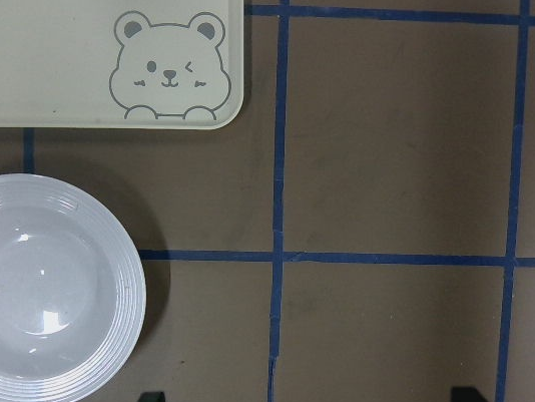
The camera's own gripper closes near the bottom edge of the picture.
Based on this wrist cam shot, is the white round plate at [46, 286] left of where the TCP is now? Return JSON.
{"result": true}
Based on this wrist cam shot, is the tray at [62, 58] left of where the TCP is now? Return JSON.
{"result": true}
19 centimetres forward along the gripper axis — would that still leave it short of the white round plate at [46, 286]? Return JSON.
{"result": true}
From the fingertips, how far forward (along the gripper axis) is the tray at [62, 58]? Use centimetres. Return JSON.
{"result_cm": 30.5}
